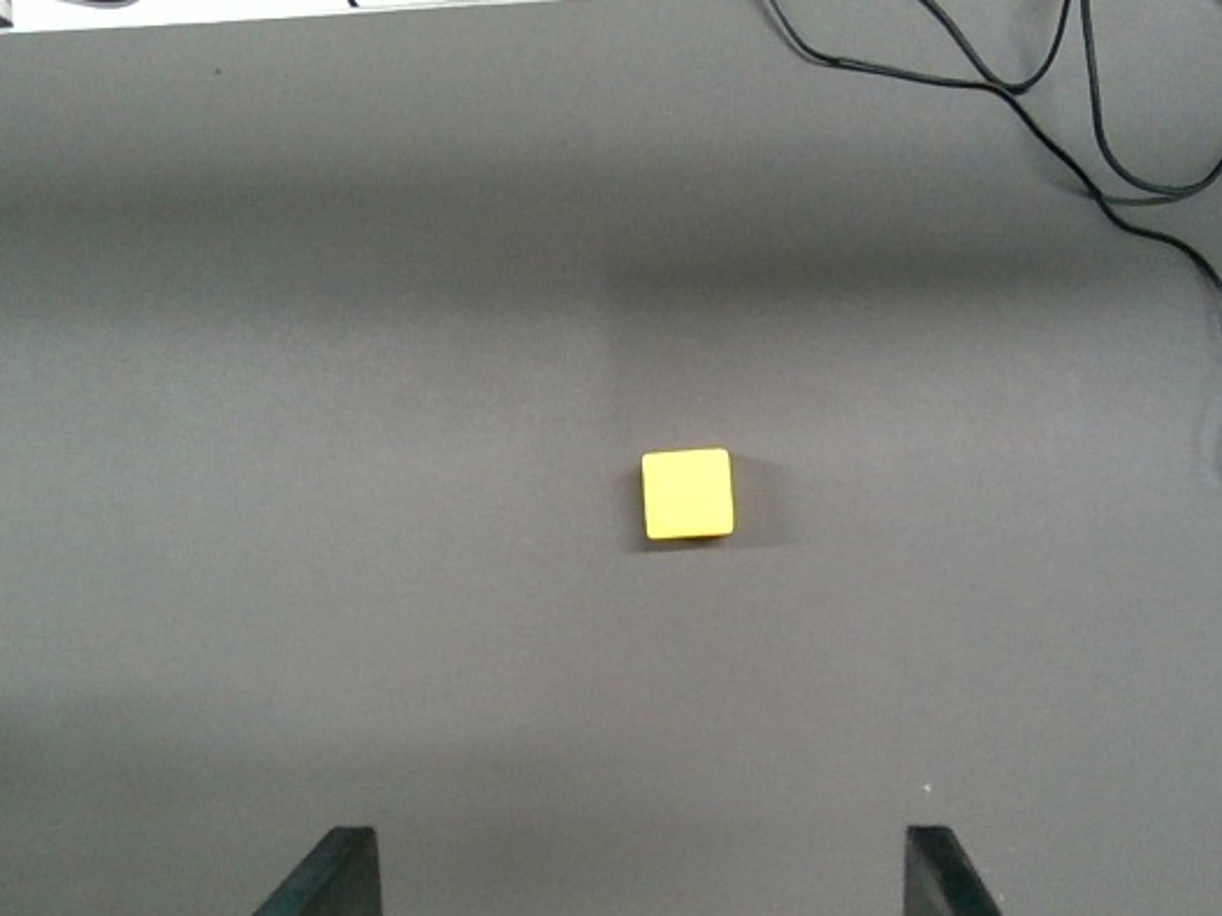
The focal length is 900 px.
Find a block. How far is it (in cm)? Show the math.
Location: (685, 481)
Edge pixels: (643, 497), (731, 491)
Apparent size = √((731 - 643)² + (497 - 491)²) = 88 px
True size ≈ 5.1 cm
Distance from the camera = focal length · true size / apparent size = 900 · 5.1 / 88 = 52.2 cm
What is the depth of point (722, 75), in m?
0.554
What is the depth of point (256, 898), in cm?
59.6
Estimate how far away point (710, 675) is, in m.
0.571
